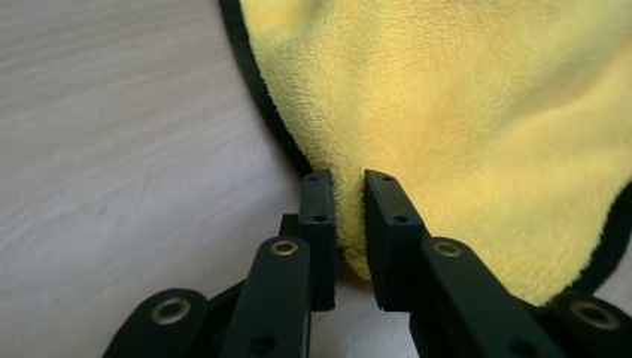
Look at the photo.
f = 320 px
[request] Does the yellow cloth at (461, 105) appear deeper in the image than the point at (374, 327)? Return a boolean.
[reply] True
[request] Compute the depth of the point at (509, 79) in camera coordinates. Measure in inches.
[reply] 6 in
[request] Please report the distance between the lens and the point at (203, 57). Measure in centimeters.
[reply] 14 cm
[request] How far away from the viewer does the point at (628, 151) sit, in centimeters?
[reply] 16 cm
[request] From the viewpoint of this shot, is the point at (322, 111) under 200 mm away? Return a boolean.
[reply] True
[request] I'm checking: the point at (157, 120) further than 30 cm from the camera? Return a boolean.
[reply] False
